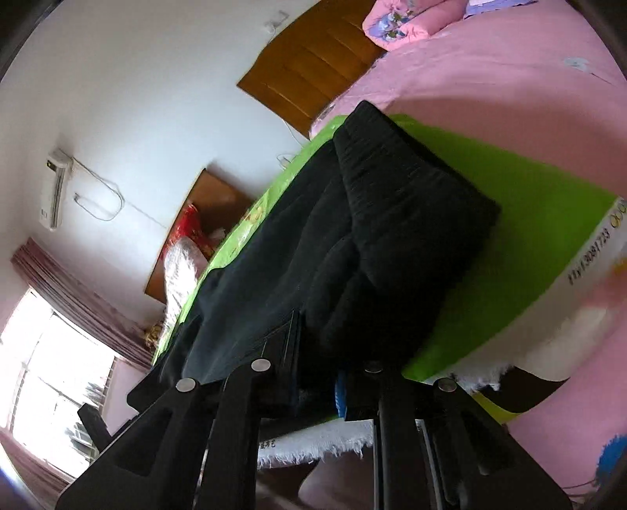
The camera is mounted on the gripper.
Input: What distance is the point at <282, 137> from the camera at?
A. 146 cm
B. 498 cm
C. 270 cm
Output: A
Input: depth of the point at <372, 397>
A. 4 cm
B. 6 cm
C. 1 cm
D. 2 cm
Output: B
Input: Find the distance between the point at <163, 149> and the camera.
A. 229 cm
B. 138 cm
C. 83 cm
Output: B
Input: Guess how far the point at <194, 110> is from the lens.
A. 126 cm
B. 410 cm
C. 70 cm
D. 227 cm
Output: A
Input: Less than 61 cm between the lens and the point at <357, 69>?
A. Yes
B. No
Output: B
Input: From this vantage point, how far off is the point at <161, 300>?
A. 328 cm
B. 211 cm
Output: B
